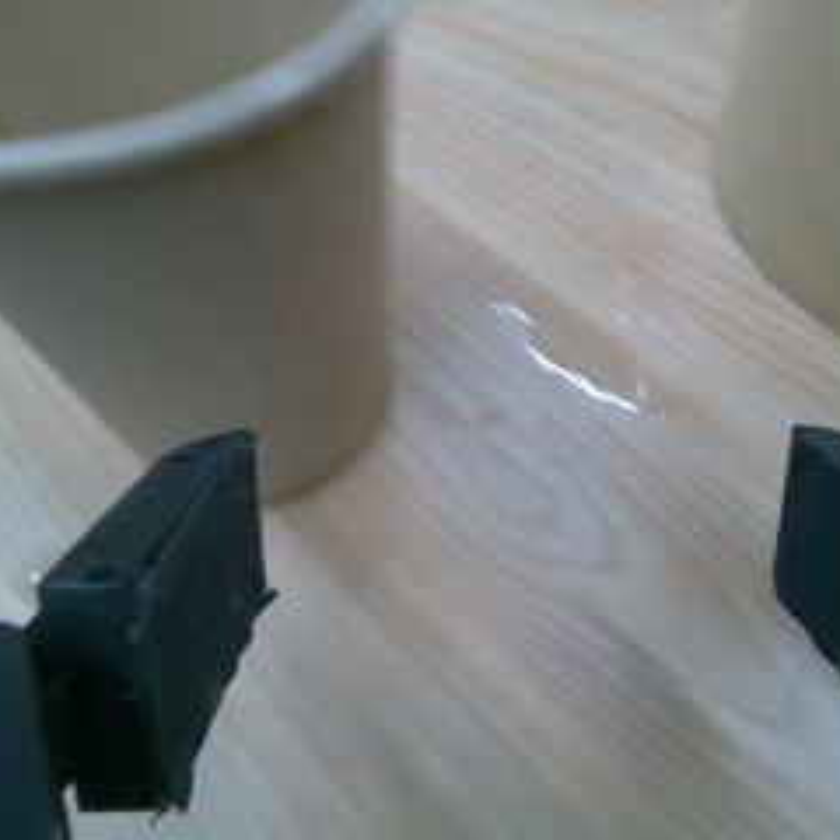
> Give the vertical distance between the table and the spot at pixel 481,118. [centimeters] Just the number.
0.0
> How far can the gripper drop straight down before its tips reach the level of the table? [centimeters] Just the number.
2.8
